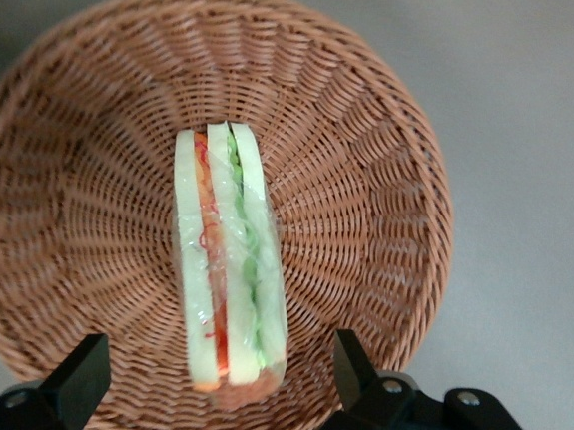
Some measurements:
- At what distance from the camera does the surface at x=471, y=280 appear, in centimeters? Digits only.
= 31.1
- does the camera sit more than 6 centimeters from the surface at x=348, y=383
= yes
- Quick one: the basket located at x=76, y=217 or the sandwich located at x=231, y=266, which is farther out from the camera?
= basket
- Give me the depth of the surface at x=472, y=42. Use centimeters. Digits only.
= 27.6
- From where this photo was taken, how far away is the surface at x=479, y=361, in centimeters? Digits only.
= 32.5
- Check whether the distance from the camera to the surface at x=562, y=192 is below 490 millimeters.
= yes
